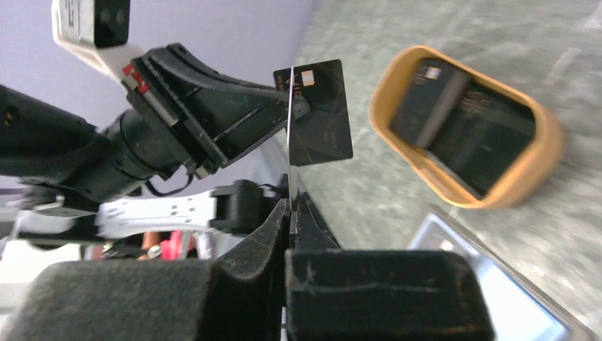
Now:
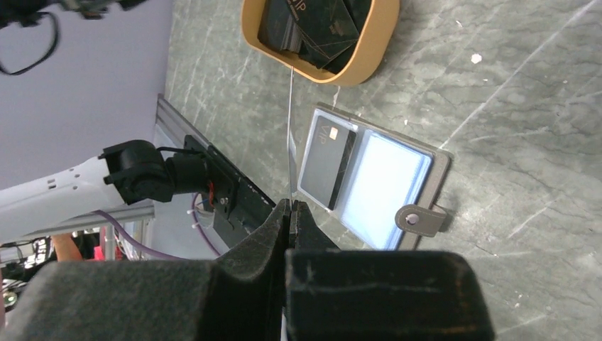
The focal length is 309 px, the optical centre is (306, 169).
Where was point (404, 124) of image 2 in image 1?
[534, 271]
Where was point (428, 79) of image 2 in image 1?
[578, 238]
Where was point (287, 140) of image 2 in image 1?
[390, 224]
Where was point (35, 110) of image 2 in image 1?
hidden
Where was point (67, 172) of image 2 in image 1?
[186, 201]
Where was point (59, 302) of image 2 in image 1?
on the gripper
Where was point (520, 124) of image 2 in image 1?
out of view
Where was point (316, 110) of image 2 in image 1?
[430, 214]
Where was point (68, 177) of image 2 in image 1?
[186, 207]
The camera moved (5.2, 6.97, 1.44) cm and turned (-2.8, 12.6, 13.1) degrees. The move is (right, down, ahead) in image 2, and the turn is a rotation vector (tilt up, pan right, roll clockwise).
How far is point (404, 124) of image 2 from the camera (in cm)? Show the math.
Match in image 1: (534, 271)
Lens distortion: small
With the camera's turn undone = (534, 271) rotated by (2.8, -12.6, -13.1) degrees = (454, 203)
Disparity in y = 203 − 124 = 79 px
Pixels from centre = 203 − 169 = 34 px
Depth = (focal length × move down − pixels from centre × move ahead) ÷ disparity = (309 × 6.97 − 34 × 1.44) ÷ 79 = (2153.73 − 48.96) ÷ 79 = 2104.77 ÷ 79 = 26.6 cm
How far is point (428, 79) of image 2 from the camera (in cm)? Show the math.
Match in image 1: (578, 238)
Lens distortion: small
With the camera's turn undone = (578, 238) rotated by (2.8, -12.6, -13.1) degrees = (480, 167)
Disparity in y = 167 − 79 = 88 px
Pixels from centre = 167 − 169 = -2 px
Depth = (focal length × move down − pixels from centre × move ahead) ÷ disparity = (309 × 6.97 − (-2) × 1.44) ÷ 88 = (2153.73 − (-2.88)) ÷ 88 = 2156.61 ÷ 88 = 24.5 cm
